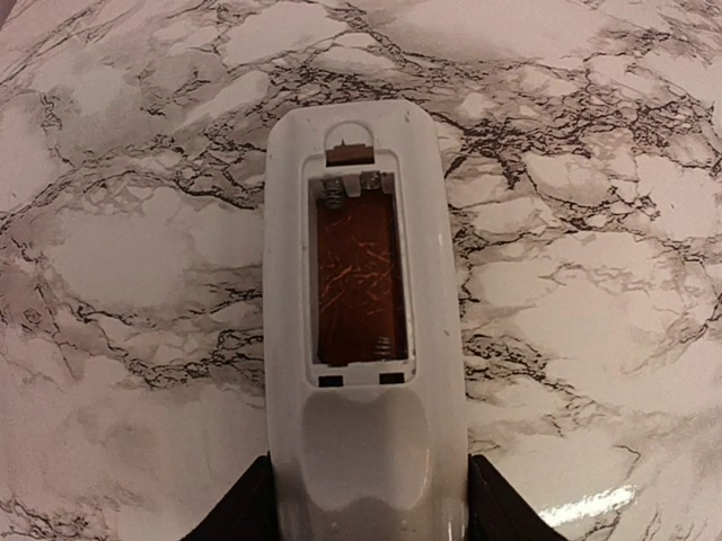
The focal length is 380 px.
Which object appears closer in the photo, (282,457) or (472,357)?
(282,457)

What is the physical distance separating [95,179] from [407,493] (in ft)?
0.571

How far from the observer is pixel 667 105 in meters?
0.144

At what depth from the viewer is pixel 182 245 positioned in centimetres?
13.3

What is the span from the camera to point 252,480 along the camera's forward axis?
3.06 inches

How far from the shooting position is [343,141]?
9.4 cm

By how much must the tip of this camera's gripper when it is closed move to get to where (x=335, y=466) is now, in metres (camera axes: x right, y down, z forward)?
(-0.008, -0.011, -0.016)

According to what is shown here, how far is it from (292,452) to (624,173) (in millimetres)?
166

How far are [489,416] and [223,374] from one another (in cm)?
9.4

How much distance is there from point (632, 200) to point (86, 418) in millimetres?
249

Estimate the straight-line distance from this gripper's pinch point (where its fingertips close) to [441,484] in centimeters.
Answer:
2.3

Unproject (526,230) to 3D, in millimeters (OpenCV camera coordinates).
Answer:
(59, -18, 132)

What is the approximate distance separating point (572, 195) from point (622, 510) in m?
0.132

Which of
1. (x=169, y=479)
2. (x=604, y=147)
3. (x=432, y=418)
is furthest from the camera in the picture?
(x=604, y=147)

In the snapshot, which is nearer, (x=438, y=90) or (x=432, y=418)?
(x=432, y=418)

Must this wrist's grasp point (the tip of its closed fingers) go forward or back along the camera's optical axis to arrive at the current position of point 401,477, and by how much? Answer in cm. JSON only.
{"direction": "back", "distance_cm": 1.7}

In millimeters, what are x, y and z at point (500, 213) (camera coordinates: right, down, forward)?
(49, -24, 134)

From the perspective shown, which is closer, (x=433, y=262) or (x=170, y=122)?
(x=433, y=262)

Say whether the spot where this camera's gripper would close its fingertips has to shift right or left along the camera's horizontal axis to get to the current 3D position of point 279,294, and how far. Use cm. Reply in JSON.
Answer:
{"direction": "left", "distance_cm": 2.2}

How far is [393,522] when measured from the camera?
0.073 meters

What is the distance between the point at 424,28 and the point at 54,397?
23.6cm

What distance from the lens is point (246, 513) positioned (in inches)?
2.66

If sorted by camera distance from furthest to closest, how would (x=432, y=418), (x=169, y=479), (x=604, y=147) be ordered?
(x=604, y=147) > (x=169, y=479) > (x=432, y=418)

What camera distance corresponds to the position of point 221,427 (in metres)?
0.121

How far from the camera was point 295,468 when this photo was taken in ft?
0.259

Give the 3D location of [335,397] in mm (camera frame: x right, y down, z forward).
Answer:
(-7, 26, 81)

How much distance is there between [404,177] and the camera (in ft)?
0.302
